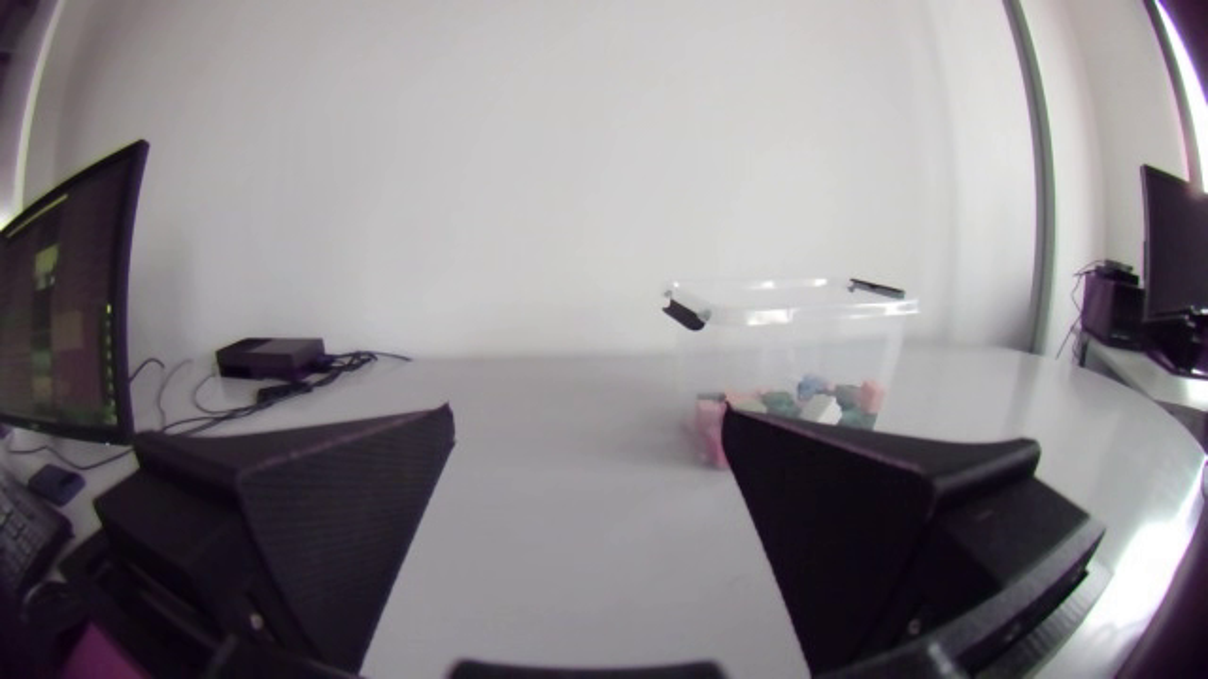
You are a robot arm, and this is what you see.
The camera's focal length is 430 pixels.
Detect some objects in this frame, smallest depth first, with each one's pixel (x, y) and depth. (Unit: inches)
- clear plastic container: [816, 349], 14.7 in
- colored block: [810, 385], 15.2 in
- colored block: [782, 404], 15.4 in
- colored block: [846, 397], 15.6 in
- colored block: [822, 410], 15.7 in
- colored block: [871, 395], 15.7 in
- black power adapter box: [250, 357], 25.3 in

